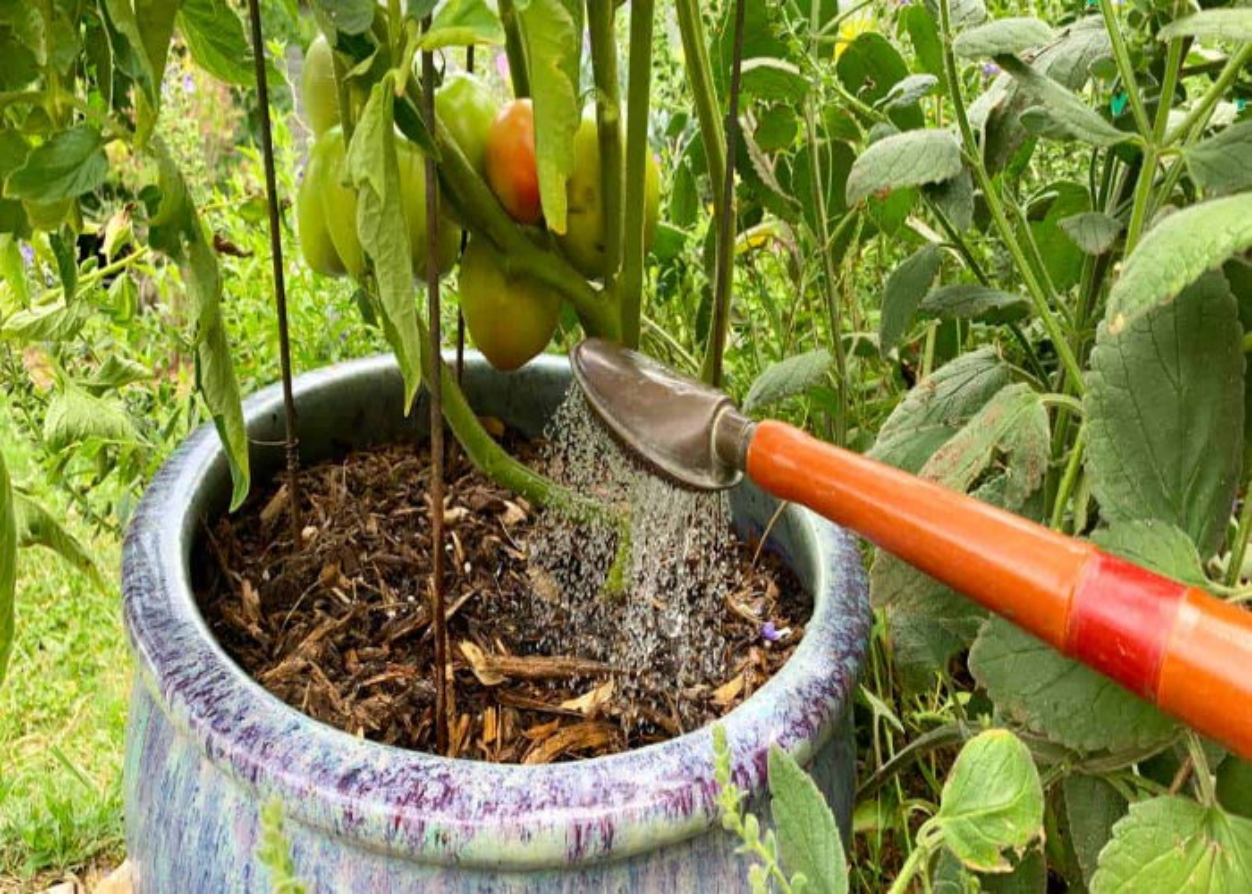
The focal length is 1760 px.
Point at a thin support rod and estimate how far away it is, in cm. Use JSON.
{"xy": [435, 435], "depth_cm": 91.4}
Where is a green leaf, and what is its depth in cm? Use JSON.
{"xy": [387, 229], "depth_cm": 77.6}
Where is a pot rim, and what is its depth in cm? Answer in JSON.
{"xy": [433, 782], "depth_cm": 83.3}
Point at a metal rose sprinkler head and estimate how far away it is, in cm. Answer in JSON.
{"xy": [664, 415], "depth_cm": 98.4}
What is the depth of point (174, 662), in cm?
90.8
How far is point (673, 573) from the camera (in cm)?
117.1
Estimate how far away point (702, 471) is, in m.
0.967
